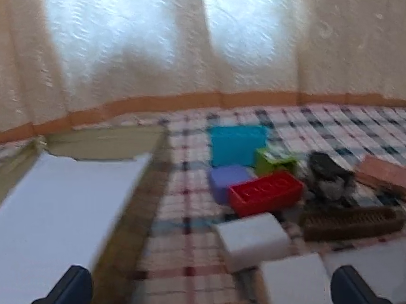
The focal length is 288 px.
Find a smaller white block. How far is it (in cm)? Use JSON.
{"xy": [254, 241], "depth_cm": 20.1}
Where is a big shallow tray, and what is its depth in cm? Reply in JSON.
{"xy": [120, 241], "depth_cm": 18.1}
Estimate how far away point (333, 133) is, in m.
0.406
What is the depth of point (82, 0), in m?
0.368
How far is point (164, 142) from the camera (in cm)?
29.8
